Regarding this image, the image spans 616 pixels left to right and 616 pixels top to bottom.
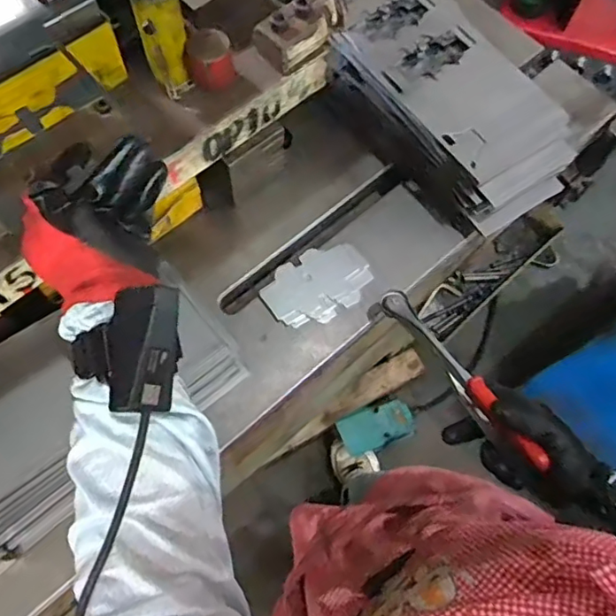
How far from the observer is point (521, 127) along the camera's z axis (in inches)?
23.94

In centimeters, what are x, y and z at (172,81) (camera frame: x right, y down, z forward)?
(-12.9, -21.5, 52.7)

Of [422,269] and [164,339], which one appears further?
[422,269]

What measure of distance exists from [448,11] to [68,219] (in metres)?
0.53

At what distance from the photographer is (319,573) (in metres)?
0.53

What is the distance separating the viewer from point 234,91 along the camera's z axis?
53.2cm

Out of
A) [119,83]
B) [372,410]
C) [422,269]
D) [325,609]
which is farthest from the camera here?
[372,410]

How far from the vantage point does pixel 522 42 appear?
0.78m

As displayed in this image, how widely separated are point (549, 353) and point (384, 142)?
0.73 meters

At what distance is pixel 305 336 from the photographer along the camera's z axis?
587 millimetres

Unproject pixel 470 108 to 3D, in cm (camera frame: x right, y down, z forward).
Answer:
(17.4, -21.4, 59.4)

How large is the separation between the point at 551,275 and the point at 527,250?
0.96 m

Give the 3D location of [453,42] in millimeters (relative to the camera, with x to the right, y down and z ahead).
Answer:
(172, -312, 652)

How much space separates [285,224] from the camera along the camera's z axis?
0.63 m

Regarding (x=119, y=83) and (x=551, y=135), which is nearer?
(x=119, y=83)

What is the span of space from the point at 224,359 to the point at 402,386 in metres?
0.94

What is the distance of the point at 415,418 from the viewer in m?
1.39

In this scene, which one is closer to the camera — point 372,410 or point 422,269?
point 422,269

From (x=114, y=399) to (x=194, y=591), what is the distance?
0.12 meters

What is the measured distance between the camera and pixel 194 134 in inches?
20.75

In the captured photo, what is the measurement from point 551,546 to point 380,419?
3.570ft

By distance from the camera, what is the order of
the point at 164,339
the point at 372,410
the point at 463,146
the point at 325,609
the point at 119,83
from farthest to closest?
the point at 372,410
the point at 463,146
the point at 119,83
the point at 325,609
the point at 164,339

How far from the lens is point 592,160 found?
76.2cm
